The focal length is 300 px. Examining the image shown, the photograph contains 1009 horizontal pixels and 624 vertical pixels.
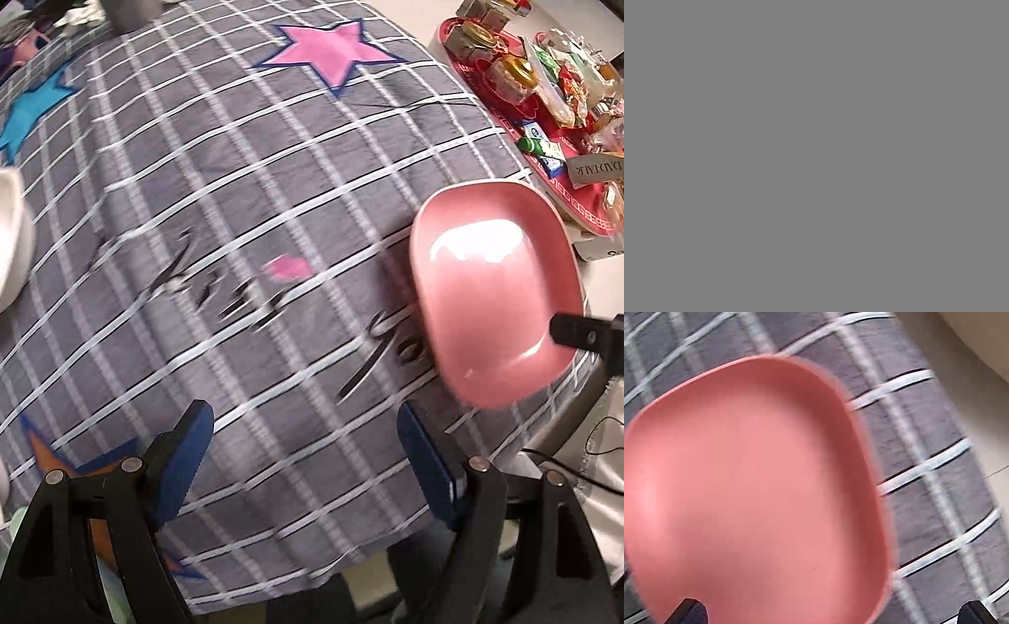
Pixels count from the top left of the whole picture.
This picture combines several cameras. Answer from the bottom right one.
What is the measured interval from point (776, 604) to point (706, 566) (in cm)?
5.9

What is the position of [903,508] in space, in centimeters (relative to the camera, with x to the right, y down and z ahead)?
(5.4, 2.4, 18.3)

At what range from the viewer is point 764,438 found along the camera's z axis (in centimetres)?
20.0

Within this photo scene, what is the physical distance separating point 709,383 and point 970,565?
217mm

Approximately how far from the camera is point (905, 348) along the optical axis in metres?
0.183

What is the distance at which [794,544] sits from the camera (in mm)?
199

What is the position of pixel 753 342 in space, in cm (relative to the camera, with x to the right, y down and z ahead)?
(-4.4, -8.8, 19.5)

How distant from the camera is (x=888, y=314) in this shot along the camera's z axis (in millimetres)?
185

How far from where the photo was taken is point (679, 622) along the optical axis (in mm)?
85

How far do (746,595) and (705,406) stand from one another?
5.46 inches

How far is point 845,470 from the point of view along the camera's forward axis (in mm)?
192

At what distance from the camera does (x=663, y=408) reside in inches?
7.94

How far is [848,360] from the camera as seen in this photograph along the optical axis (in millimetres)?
185

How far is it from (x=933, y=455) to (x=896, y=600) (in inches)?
3.91

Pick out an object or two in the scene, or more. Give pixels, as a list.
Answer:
- round white table (1001, 327)
